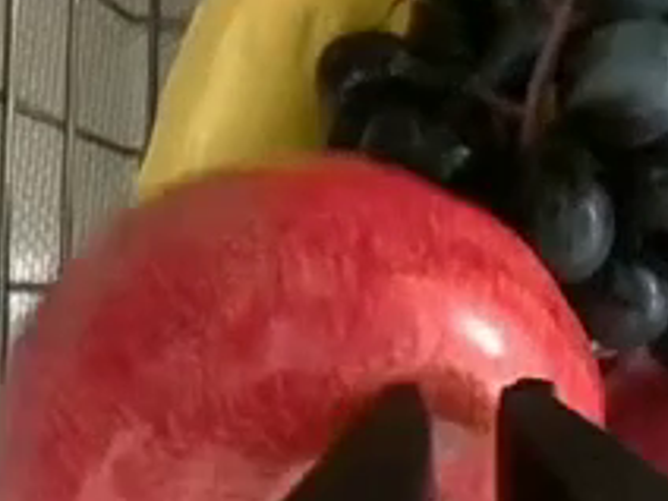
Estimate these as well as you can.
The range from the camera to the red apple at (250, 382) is 0.112 m.
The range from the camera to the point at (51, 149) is 0.220 m.
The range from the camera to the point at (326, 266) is 0.117 m.
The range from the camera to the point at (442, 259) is 0.122 m.
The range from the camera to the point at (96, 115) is 0.222 m.
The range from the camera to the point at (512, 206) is 0.158 m.
